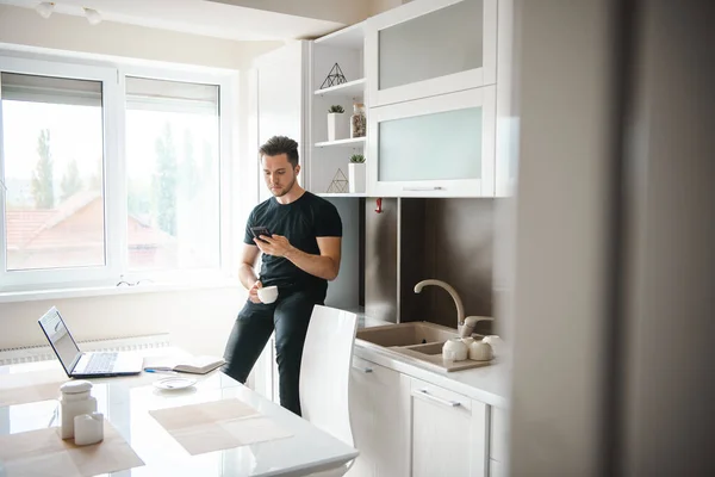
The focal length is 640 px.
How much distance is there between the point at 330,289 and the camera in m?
3.55

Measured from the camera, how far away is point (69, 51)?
3.59m

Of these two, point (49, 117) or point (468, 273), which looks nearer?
point (468, 273)

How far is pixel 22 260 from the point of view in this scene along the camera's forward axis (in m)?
3.67

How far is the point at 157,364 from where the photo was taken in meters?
2.47

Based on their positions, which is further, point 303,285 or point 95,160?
point 95,160

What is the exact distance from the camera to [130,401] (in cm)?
200

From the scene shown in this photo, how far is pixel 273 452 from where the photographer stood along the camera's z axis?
1561 mm

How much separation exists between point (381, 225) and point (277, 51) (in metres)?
1.22

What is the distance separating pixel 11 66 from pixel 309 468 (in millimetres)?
3092

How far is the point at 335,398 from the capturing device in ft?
8.15

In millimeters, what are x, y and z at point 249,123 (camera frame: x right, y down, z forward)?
(-684, -729, 4074)

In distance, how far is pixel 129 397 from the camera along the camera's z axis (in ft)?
6.70

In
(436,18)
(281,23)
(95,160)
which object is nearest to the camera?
(436,18)

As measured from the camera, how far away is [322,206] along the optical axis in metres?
2.90

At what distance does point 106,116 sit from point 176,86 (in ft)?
1.64

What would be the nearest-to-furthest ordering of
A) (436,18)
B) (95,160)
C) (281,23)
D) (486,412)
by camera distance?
(486,412), (436,18), (281,23), (95,160)

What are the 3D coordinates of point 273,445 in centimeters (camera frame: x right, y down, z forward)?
(-21, 52, 161)

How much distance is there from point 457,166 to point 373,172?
56 cm

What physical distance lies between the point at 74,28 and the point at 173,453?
2.88 m

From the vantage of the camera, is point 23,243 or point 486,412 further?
point 23,243

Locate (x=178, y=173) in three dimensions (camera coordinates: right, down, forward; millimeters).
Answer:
(-1166, -422, 4176)

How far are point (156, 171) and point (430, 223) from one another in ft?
6.27
